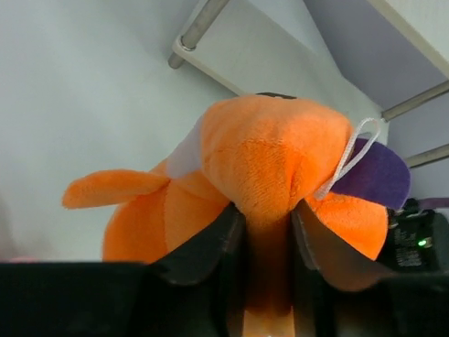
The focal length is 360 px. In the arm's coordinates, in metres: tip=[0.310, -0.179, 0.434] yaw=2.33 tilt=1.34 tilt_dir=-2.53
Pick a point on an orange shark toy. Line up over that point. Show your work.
Orange shark toy: pixel (261, 153)
Spot straight below the gripper: (267, 202)
Offset right in the image ~ -0.017 m
Offset up in the image ~ 0.009 m
Image right, in the arm's axes = (cos(yaw), sin(yaw)) = (cos(2.33), sin(2.33)) = (-0.688, 0.725)
Image up, in the arm's axes = (-sin(yaw), cos(yaw)) = (-0.725, -0.688)
Move = offset right * image right + offset up * image up = -0.017 * (-0.688, 0.725) + 0.009 * (-0.725, -0.688) = (0.005, -0.019) m
Goal = tip + move = (0.310, -0.179) + (0.005, -0.019) = (0.315, -0.198) m
Distance to move = sqrt(0.005**2 + (-0.019)**2) = 0.01965 m
Already lined up (within 0.02 m)? 0.01965 < 0.02, so yes
